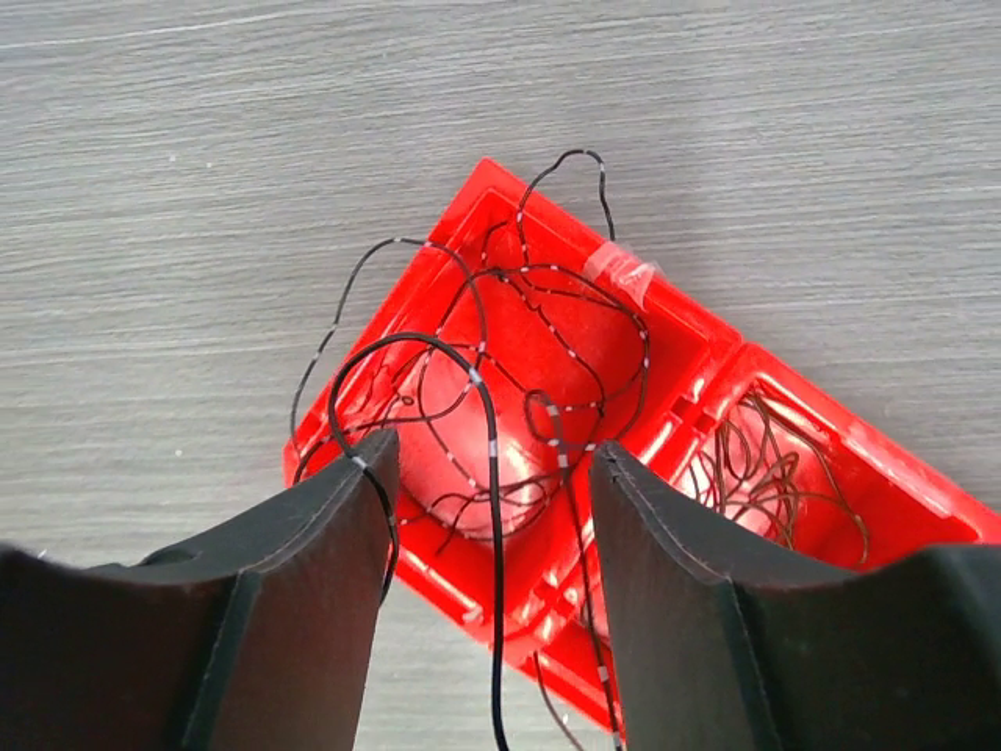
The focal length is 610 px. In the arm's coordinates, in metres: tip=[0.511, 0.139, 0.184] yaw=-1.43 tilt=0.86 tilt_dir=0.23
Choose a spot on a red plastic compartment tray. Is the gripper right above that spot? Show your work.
Red plastic compartment tray: at (704, 366)
Where the gripper would land: (530, 406)
Error right in the picture ≈ 0.069 m
Error up in the picture ≈ 0.021 m
Picture right, in the arm's axes = (cos(yaw), sin(yaw)) = (cos(-1.43), sin(-1.43)) = (0.140, -0.990)
Picture up, in the arm's axes = (-sin(yaw), cos(yaw)) = (0.990, 0.140)
Move = error right × picture right + error up × picture up = 0.069 × (0.140, -0.990) + 0.021 × (0.990, 0.140) = (0.030, -0.065) m
New position = tip + move = (0.511, 0.139) + (0.030, -0.065) = (0.541, 0.074) m
Distance to move = √(0.030² + (-0.065)²) = 0.072 m
Lined up (within 0.02 m)? 0.072 ≥ 0.02, so no
